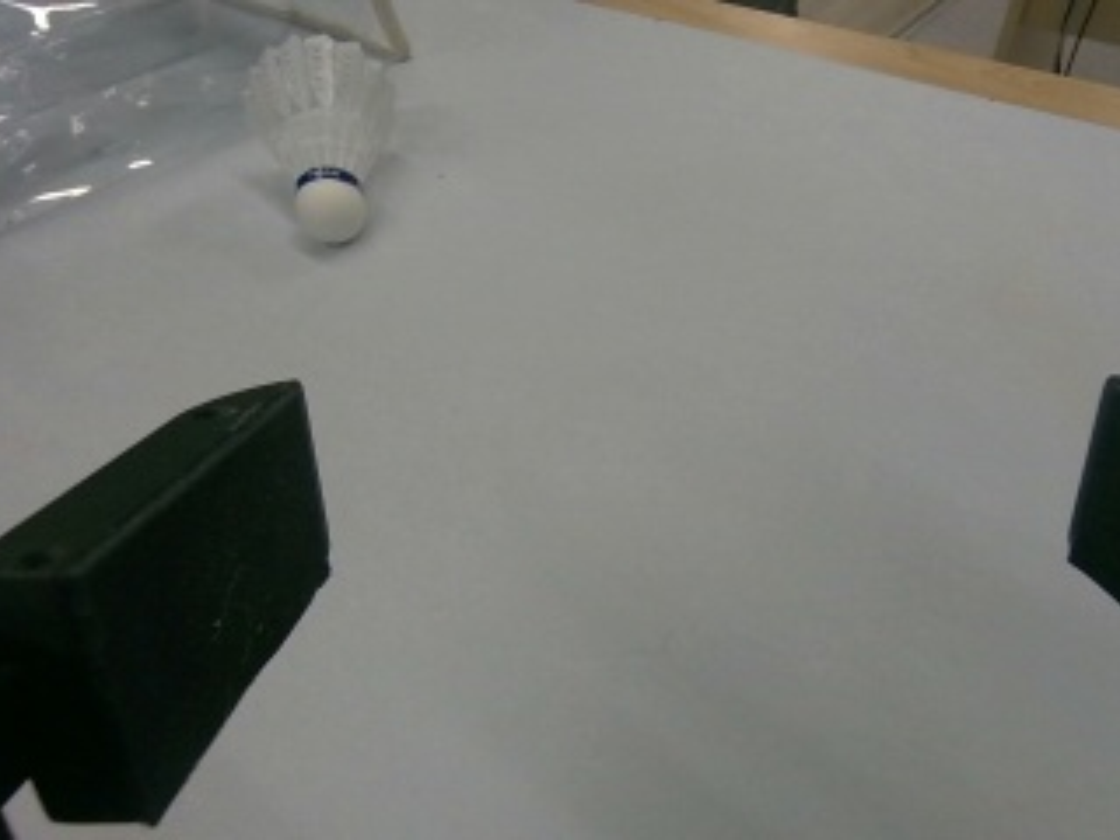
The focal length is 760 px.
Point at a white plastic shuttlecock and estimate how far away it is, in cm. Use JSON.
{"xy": [320, 96], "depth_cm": 30.3}
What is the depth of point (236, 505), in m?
0.07
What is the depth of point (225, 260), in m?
0.30
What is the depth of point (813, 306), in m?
0.27
